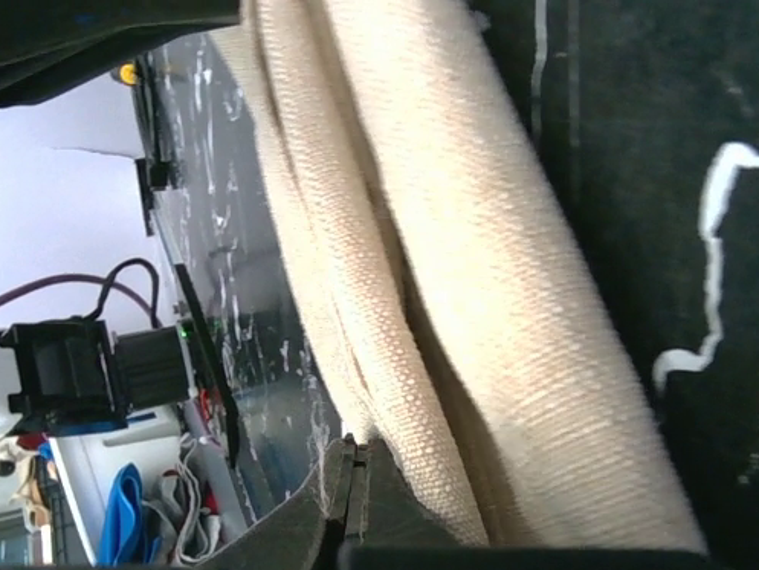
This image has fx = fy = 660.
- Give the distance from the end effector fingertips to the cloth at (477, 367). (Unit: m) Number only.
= 0.058
